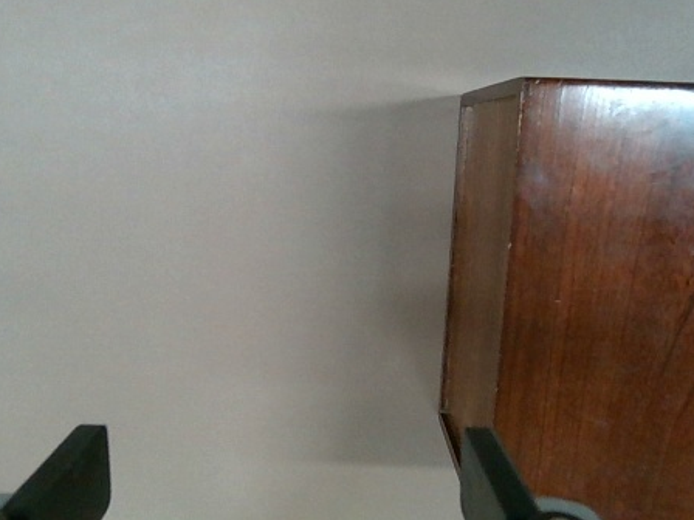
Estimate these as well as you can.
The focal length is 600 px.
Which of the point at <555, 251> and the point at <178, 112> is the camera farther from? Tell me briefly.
That's the point at <178, 112>.
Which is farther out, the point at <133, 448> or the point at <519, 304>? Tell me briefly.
The point at <133, 448> sits farther back.
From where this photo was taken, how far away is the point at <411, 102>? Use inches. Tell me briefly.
That's 23.7 in.
